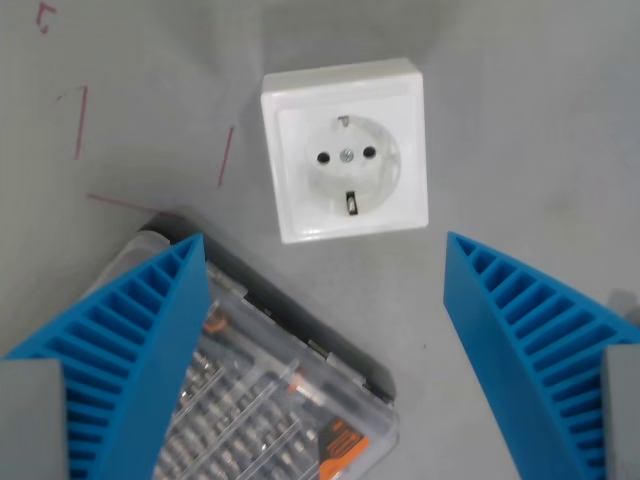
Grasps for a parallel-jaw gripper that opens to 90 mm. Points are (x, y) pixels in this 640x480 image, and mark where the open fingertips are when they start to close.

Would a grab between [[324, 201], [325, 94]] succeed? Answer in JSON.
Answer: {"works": false, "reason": "too_narrow"}

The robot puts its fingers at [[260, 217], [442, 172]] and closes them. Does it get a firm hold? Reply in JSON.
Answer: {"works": true}

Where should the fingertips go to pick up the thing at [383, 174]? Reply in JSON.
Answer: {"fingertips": [[248, 157], [440, 135]]}

